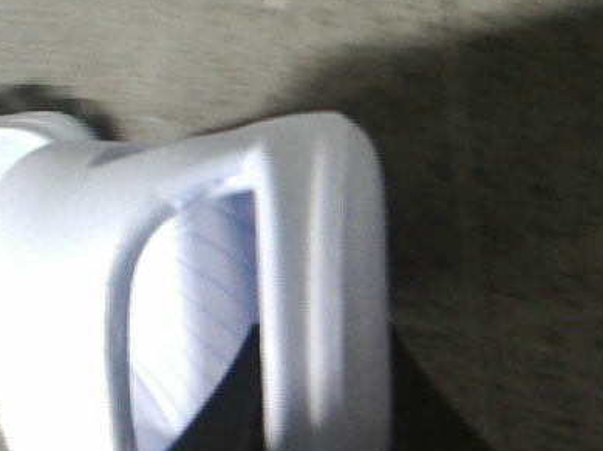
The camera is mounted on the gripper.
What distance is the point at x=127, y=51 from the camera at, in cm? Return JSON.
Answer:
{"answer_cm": 31.3}
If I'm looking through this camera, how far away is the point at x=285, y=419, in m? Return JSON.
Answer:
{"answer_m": 0.087}
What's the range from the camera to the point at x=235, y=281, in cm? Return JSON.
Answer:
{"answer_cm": 16.0}
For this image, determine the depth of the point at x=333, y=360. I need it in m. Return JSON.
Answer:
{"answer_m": 0.087}
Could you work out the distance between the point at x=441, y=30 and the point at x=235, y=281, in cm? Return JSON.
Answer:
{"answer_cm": 7.9}
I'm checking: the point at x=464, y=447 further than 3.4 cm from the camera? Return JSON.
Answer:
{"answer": true}
